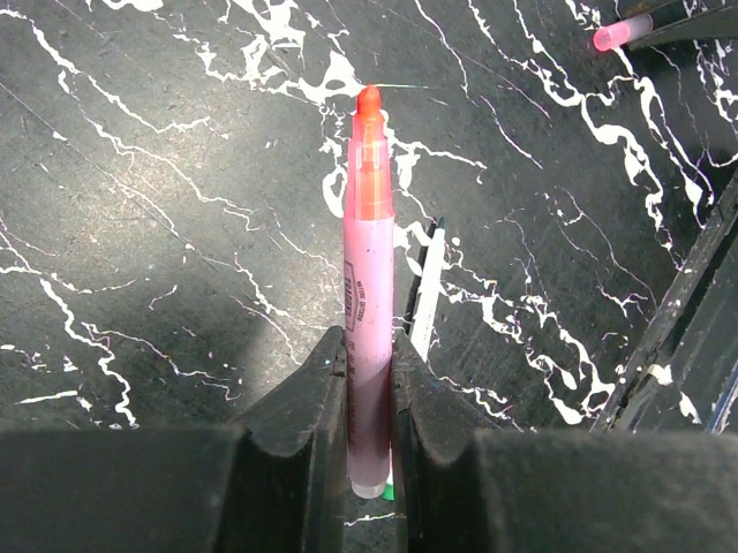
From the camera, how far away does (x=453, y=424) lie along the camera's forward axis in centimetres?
7.9

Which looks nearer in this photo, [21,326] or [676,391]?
[21,326]

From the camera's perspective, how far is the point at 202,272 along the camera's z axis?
0.20 metres

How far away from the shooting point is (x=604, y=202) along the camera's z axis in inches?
11.65

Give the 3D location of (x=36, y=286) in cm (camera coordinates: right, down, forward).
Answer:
(-11.9, 0.4, 17.8)

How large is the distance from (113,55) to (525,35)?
0.21m

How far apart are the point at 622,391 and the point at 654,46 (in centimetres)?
22.1

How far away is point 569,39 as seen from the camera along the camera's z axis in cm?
28.5

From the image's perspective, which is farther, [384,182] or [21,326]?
[21,326]

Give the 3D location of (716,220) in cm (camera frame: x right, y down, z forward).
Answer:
(24.4, -3.9, 34.3)

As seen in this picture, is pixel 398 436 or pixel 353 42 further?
pixel 353 42

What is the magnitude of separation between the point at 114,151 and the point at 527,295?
20.9 cm

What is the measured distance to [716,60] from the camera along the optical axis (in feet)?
1.12

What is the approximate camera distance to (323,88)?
22.3 cm

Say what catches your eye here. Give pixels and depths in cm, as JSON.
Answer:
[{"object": "pink-bodied pen", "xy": [368, 255], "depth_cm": 10.4}]

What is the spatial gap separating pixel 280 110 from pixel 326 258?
2.64 inches

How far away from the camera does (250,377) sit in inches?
8.25

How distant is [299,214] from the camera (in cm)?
21.9
